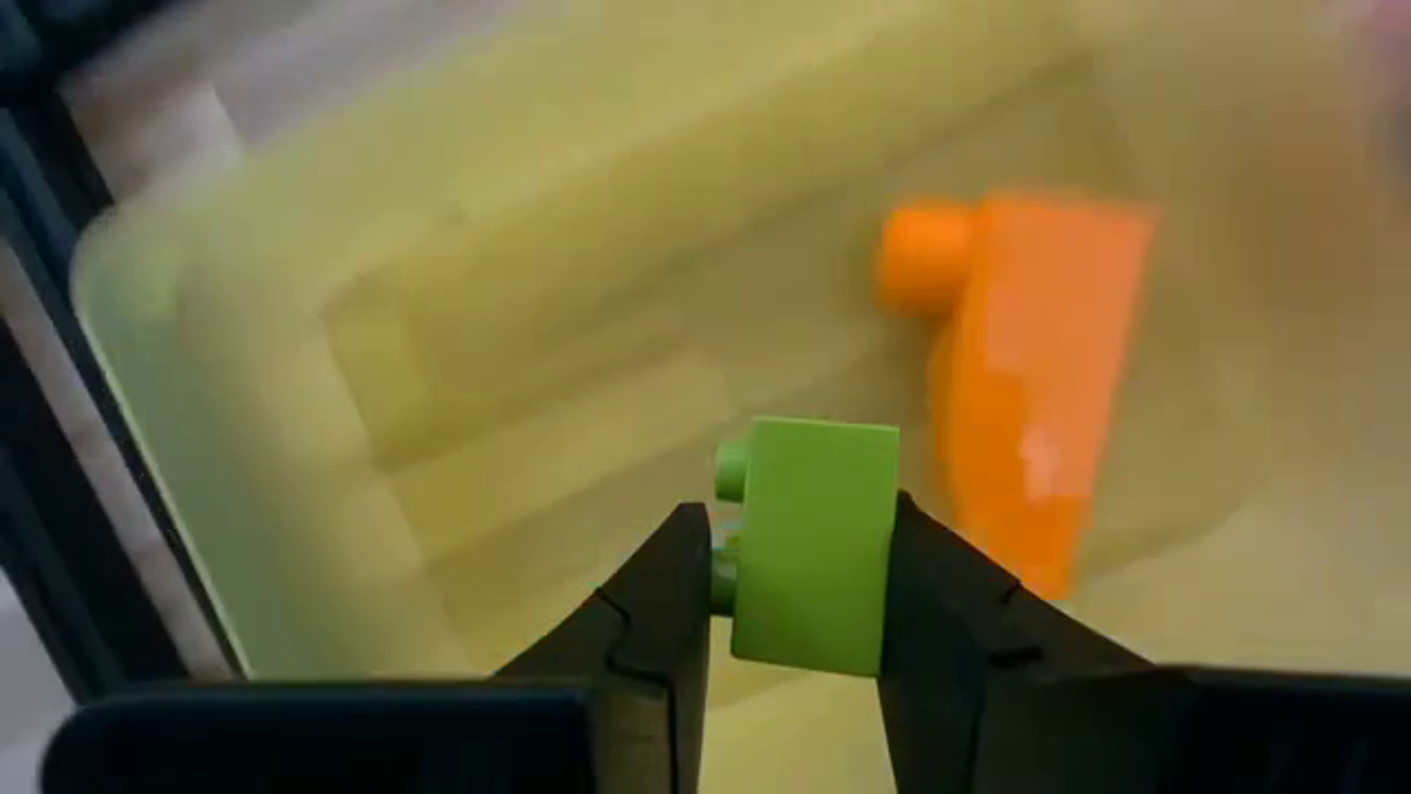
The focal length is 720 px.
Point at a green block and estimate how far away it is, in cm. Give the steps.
Location: (810, 470)
Edge pixels: (791, 665), (811, 421)
Size in the image = √((811 − 791)² + (665 − 421)²) = 245 px
Physical size ≈ 3.1 cm
Distance = focal length × physical size / size in the image = 720 × 3.1 / 245 = 9.1 cm
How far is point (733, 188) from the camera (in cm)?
20.3
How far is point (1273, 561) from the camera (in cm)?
19.9
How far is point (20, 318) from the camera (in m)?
0.228
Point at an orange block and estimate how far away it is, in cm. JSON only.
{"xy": [1026, 261], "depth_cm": 16.6}
